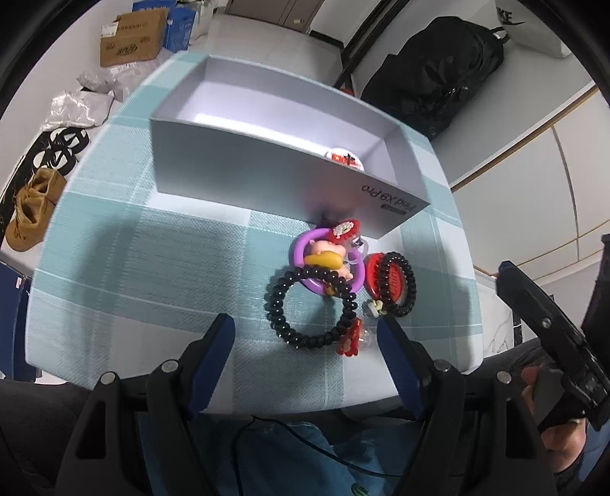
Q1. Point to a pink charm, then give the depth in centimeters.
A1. (324,263), 14.4 cm

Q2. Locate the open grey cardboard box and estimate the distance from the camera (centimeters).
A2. (267,168), 12.0 cm

